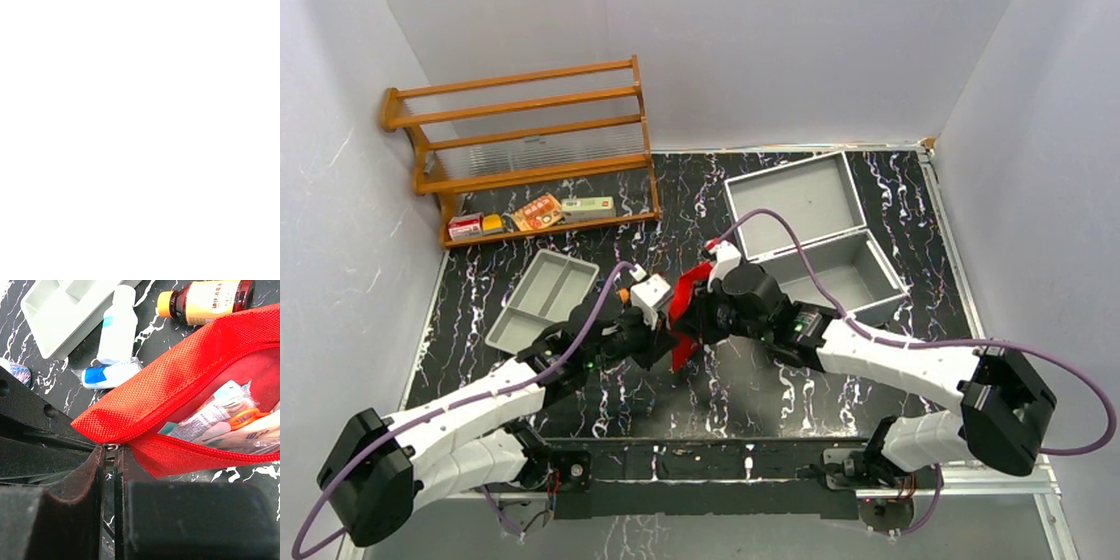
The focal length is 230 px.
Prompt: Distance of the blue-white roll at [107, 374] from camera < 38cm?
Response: Yes

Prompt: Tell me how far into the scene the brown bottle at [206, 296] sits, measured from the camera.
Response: The depth is 23.8cm.

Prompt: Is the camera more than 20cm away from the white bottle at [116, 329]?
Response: Yes

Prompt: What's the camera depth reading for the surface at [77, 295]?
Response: Estimated at 36.7cm.

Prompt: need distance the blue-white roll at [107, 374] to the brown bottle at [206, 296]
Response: ~14.3cm

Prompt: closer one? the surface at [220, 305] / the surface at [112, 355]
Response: It looks like the surface at [220, 305] is nearer.

